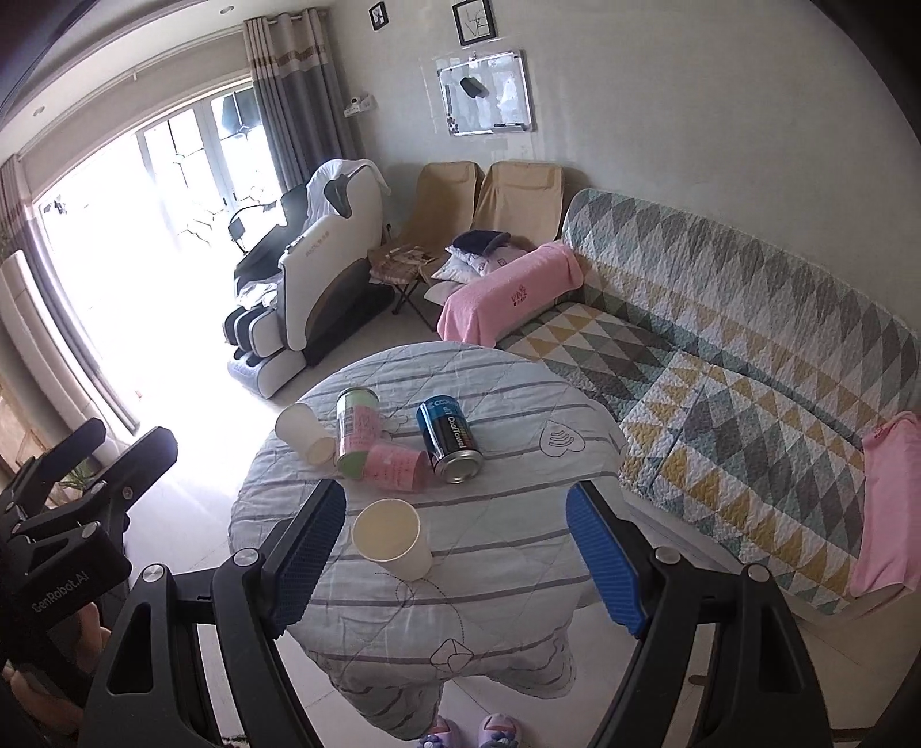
(1) Give me the longest visible dimension of the blue can near <449, 441>. Use a full sentence.
Solution: The estimated length of the blue can near <449, 441> is 0.122 meters.
(2) For my depth test, please say which of the round table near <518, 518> and the green-pink can near <356, 432> is the farther object. Use a full sentence.
Solution: Depth comparison of the round table and the green-pink can near <356, 432>: the farther is the green-pink can.
(3) gripper aperture needed for the blue can near <449, 441>? Use a full sentence.
Solution: The width of the blue can near <449, 441> is 0.062 meters.
(4) I'd like to know the distance between the blue can near <449, 441> and the round table. Use a full sentence.
Solution: The actual distance between the blue can near <449, 441> and the round table is close to 0.126 meters.
(5) Which sits in front relative to the camera, the white paper cup near <393, 537> or the pink cup near <398, 466>? Use a full sentence.
Solution: The white paper cup near <393, 537> and the pink cup near <398, 466> differ in depth, and the closer of them is the white paper cup.
(6) i need the depth for the blue can near <449, 441>
Use a full sentence.
Solution: Relative to the camera, the blue can near <449, 441> sits at a depth of 0.429 meters.
